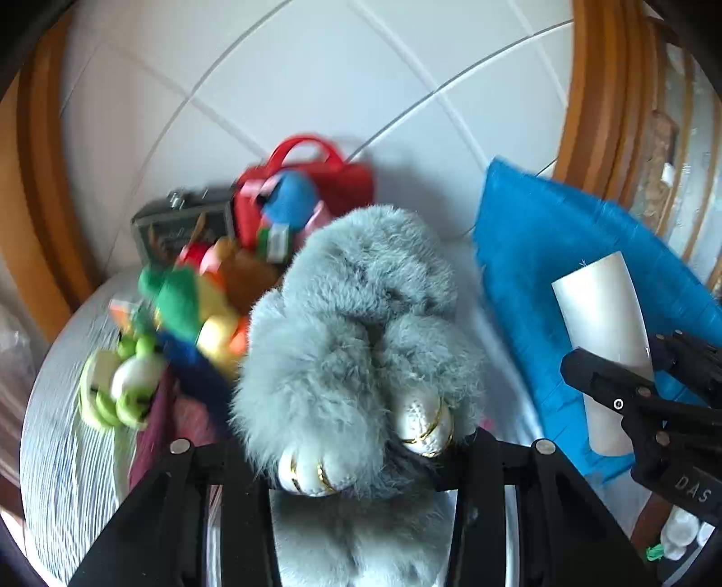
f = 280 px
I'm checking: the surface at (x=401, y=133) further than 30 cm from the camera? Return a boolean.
true

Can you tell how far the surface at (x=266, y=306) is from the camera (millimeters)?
95 mm

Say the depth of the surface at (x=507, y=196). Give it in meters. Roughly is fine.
0.42 m

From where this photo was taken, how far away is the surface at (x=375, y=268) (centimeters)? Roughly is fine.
9 cm

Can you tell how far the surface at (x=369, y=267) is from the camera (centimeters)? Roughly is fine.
9 cm

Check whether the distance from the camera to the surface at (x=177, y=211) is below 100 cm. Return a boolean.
true

